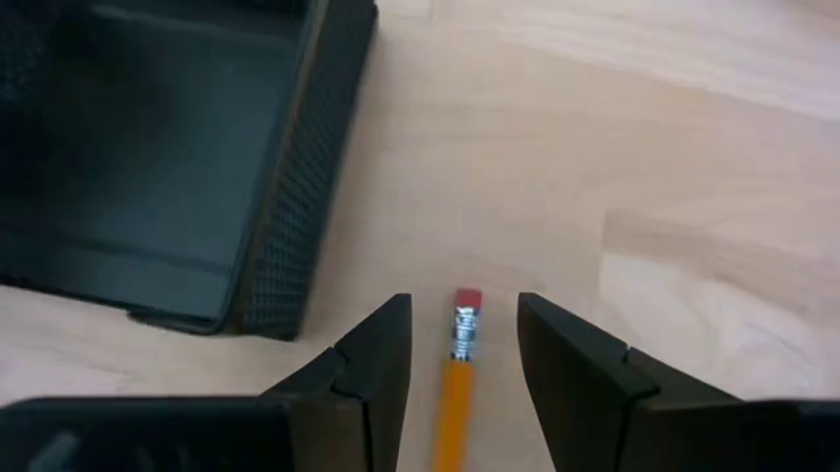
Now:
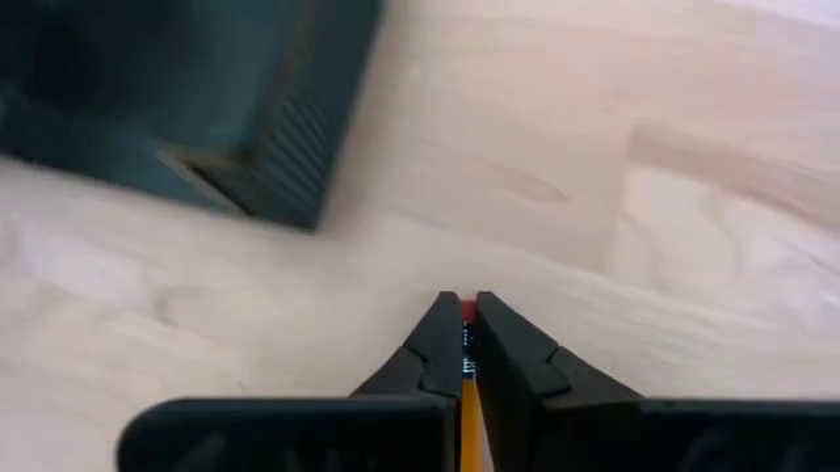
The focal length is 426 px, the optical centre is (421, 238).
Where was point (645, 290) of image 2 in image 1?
hidden
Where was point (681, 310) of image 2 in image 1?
hidden
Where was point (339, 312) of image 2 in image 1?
hidden
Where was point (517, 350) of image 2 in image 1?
on the gripper
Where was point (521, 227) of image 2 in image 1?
hidden
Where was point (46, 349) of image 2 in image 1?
out of view
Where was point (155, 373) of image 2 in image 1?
out of view
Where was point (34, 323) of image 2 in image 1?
out of view
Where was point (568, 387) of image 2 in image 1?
on the gripper
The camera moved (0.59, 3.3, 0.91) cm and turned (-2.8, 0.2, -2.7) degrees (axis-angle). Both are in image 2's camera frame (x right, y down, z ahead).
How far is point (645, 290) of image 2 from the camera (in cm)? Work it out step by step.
Same point in image 1: hidden, so can't triangulate
Depth ≈ 11.0 cm
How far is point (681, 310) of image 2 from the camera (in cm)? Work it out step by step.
Same point in image 1: hidden, so can't triangulate
Depth ≈ 11.0 cm
